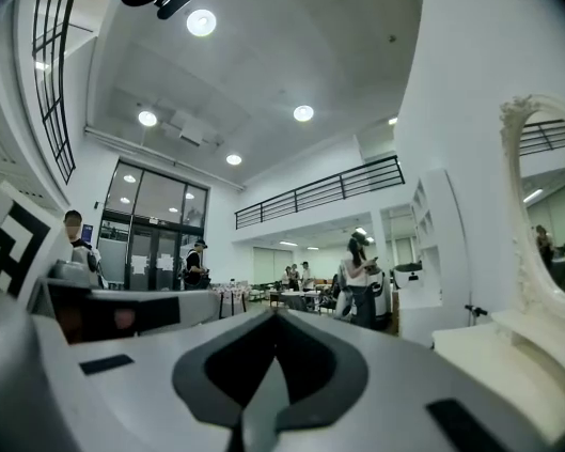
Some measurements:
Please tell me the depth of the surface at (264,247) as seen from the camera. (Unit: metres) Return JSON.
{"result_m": 6.678}

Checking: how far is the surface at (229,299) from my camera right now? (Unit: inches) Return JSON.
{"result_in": 133.9}

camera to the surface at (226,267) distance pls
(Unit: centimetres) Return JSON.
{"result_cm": 572.6}

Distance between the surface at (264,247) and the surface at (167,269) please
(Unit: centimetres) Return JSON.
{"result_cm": 376.2}

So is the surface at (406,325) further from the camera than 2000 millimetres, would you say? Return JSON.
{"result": false}

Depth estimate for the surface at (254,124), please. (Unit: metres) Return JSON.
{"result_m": 4.163}

